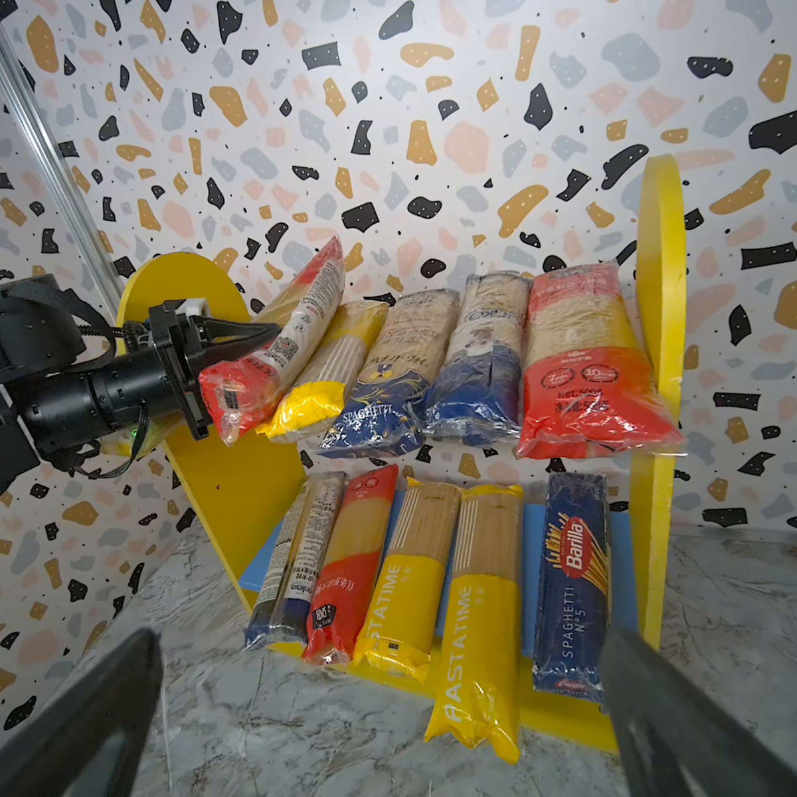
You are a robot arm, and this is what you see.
Looking at the image, is the yellow PASTATIME bag located at [478, 712] situated on the gripper's left or right?
Right

Along the gripper's pointing direction, would the yellow PASTATIME bag located at [478, 712] lie beyond a 100 millimeters advance?
Yes

